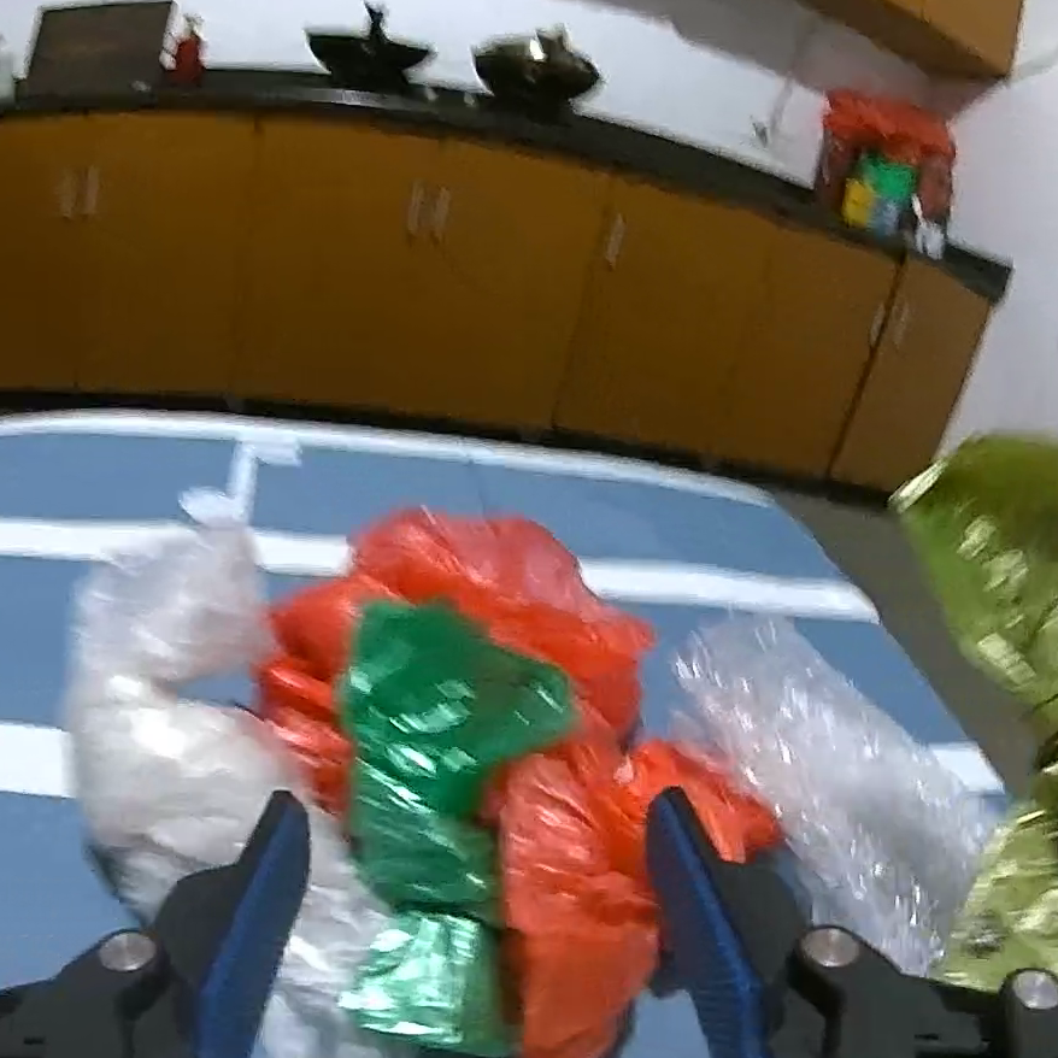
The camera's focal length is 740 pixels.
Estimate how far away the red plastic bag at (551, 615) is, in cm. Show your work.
True size ≈ 10.2 cm
Opposite edges: (393, 514), (638, 671)
Apparent size = √((638 − 393)² + (671 − 514)²) = 291 px
Distance from the camera = focal length × true size / apparent size = 740 × 10.2 / 291 = 25.9 cm
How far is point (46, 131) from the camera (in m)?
1.097
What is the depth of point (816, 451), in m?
1.821
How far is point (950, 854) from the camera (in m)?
0.225
